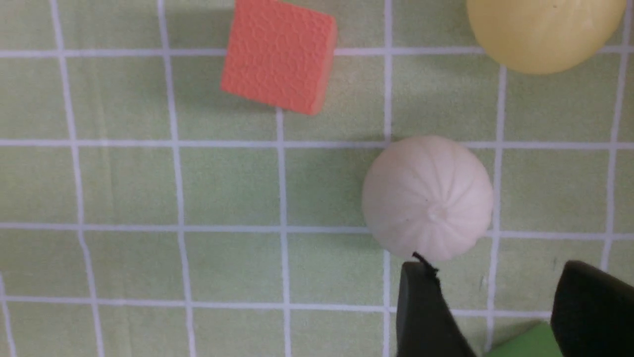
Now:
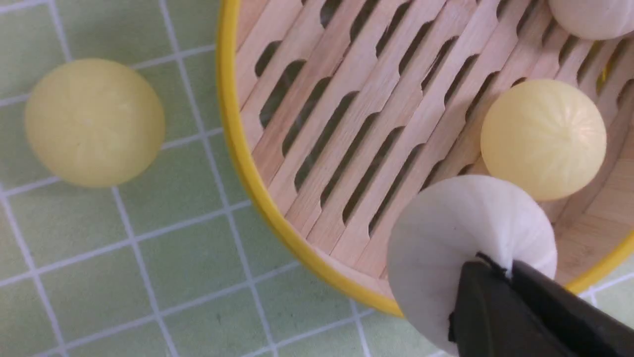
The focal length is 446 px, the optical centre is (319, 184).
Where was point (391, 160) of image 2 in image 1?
out of view
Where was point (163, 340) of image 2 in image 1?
[486, 264]
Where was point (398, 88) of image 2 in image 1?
out of view
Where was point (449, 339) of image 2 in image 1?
on the gripper
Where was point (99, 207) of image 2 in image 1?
[478, 96]
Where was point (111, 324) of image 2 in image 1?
hidden
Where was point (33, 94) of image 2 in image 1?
out of view
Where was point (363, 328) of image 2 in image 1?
out of view
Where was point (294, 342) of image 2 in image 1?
hidden
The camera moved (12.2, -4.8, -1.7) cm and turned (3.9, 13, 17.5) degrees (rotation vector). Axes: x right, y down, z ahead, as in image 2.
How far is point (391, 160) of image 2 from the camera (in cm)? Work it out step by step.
Match in image 1: out of view, so can't triangulate
Estimated depth ≈ 22.2 cm
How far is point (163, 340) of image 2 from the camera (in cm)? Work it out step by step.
Match in image 1: (486, 264)
Lens distortion: small
Corrected for the turn = (486, 264) rotated by (-3.9, -13, -17.5) degrees = (400, 253)
Parallax in x = 400 - 163 = 237 px
Pixels from centre = 400 - 319 = 81 px
Depth = (focal length · move right - pixels from centre · move ahead) / parallax = (446 · 12.2 - 81 · (-1.7)) / 237 = (5441.2 - (-137.7)) / 237 = 5578.9 / 237 = 23.5 cm
